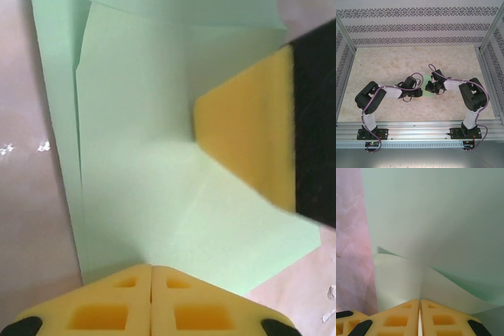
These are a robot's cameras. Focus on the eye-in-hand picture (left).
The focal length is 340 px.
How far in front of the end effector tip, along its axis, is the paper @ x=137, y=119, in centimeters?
2.2 cm ahead.
